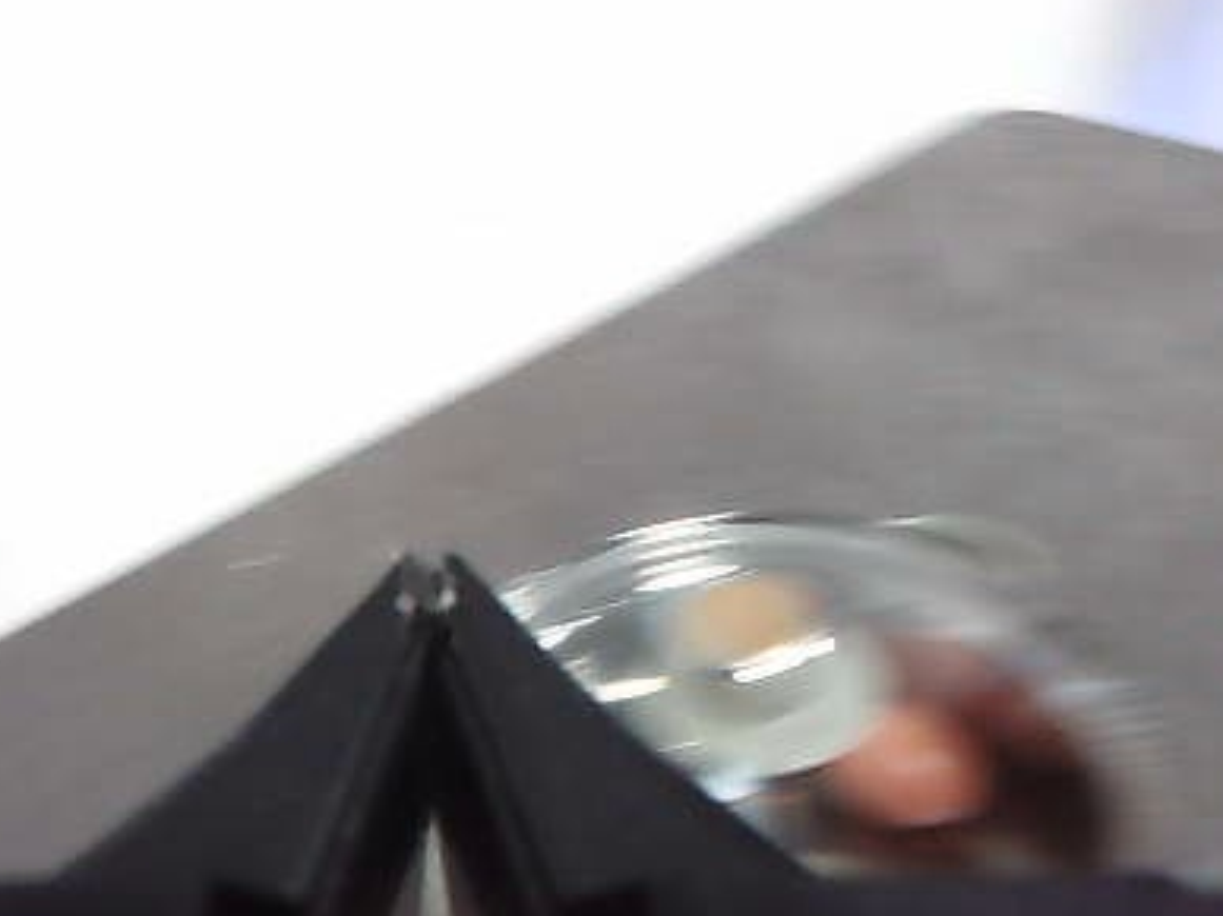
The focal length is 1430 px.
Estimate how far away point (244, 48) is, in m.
0.763
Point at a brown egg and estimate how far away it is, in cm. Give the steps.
Position in the image: (921, 772)
Edges: (871, 820), (965, 731)
Apparent span = √((965 − 871)² + (820 − 731)²) = 129 px
Actual span ≈ 4.9 cm
Depth = focal length × actual span / apparent span = 1430 × 4.9 / 129 = 54.3 cm
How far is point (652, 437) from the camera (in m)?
0.831
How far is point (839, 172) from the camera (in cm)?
108.4
